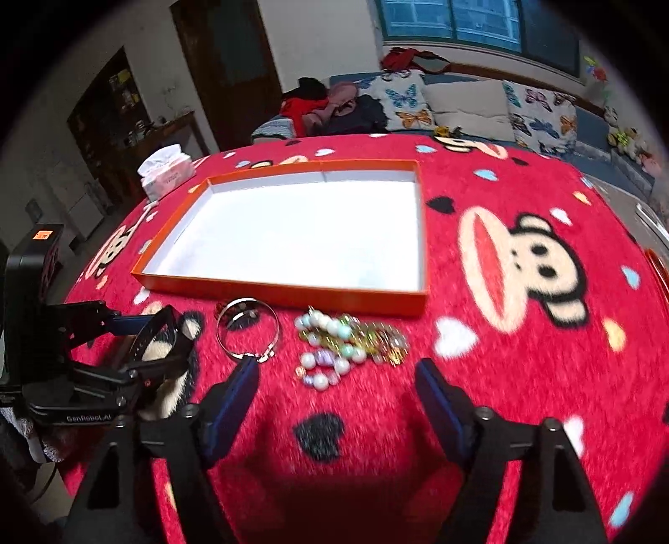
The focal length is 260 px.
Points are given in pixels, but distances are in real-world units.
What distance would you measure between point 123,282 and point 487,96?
6.362ft

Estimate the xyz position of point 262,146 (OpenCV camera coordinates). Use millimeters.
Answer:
(-158, -311, 483)

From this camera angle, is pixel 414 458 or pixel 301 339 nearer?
pixel 414 458

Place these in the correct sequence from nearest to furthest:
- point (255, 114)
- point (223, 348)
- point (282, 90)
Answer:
point (223, 348) < point (282, 90) < point (255, 114)

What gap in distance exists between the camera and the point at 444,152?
1.081ft

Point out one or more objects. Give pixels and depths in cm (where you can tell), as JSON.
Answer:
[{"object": "red monkey-print cloth", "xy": [523, 335], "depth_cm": 14.7}, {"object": "bead bracelets", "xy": [335, 343]}]

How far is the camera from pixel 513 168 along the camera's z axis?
0.929 ft

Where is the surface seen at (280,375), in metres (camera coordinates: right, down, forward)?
(-0.037, 0.059, 0.166)

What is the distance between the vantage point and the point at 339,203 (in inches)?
10.71

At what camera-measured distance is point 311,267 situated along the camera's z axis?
220 millimetres

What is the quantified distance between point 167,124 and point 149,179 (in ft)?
6.920

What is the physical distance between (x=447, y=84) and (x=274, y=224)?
5.512ft

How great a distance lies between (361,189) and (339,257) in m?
0.113

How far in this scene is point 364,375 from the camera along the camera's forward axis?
15.7 centimetres

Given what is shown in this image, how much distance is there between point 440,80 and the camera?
1149 millimetres

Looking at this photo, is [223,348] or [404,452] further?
[223,348]

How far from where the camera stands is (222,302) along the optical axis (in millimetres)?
210

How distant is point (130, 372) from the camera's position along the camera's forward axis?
12.6cm
